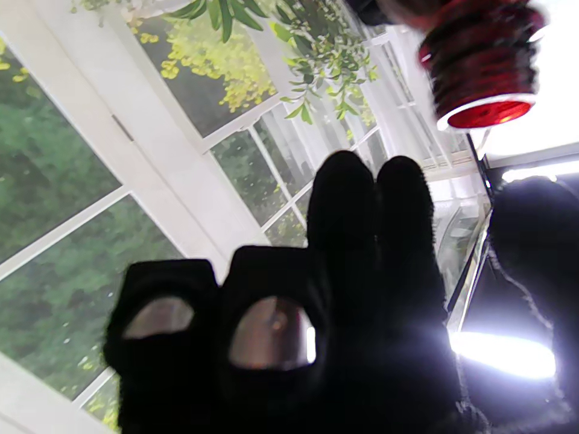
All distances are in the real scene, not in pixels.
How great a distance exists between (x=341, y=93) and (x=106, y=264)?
22.98 inches

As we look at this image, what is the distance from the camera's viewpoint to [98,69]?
42.9cm

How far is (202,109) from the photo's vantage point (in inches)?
20.38

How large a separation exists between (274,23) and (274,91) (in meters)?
0.128

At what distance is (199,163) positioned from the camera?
519 mm

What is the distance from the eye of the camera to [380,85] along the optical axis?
86.8 cm

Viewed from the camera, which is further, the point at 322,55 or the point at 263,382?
the point at 322,55

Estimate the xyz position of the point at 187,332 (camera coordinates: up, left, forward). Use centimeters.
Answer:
(-2.6, 2.2, 7.5)

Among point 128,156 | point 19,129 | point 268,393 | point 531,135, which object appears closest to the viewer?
point 268,393

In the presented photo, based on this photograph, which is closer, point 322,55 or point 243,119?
point 243,119

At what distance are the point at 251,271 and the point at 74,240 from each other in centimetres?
42.3

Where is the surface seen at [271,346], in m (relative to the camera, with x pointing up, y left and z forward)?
(-0.026, 0.004, 0.068)

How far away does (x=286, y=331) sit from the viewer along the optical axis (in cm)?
6.9

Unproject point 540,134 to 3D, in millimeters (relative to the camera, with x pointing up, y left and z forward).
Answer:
(663, -2020, 2485)

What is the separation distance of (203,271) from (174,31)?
512mm

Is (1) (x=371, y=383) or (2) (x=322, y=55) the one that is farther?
(2) (x=322, y=55)

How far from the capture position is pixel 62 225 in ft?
1.345

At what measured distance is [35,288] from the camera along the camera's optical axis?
39.6 cm

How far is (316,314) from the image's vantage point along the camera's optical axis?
0.072 meters

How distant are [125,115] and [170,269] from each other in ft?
1.428

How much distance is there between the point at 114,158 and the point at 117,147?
0.047ft

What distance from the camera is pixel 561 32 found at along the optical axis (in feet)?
6.660

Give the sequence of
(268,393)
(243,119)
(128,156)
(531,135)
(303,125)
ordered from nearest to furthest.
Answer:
(268,393), (128,156), (243,119), (303,125), (531,135)
